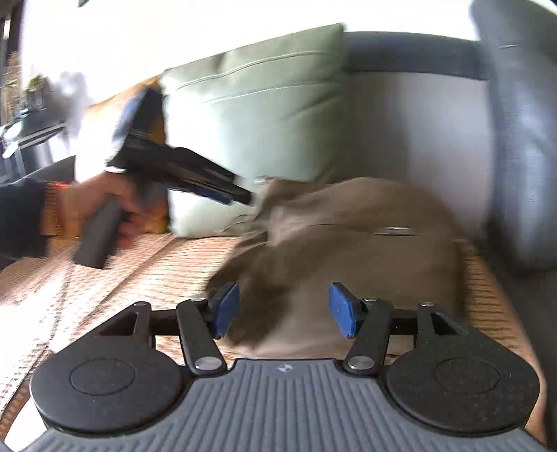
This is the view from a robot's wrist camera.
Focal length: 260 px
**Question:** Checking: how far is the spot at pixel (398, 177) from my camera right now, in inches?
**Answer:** It's 17.9 inches away.

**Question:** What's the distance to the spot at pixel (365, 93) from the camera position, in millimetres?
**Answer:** Roughly 422 millimetres from the viewpoint.

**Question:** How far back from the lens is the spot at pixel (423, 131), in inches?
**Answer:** 16.2 inches from the camera.

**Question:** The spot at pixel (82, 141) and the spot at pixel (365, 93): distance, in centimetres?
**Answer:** approx 76.9 centimetres

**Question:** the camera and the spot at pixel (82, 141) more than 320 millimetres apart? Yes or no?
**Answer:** yes

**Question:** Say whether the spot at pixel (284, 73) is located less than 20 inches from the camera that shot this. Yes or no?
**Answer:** yes

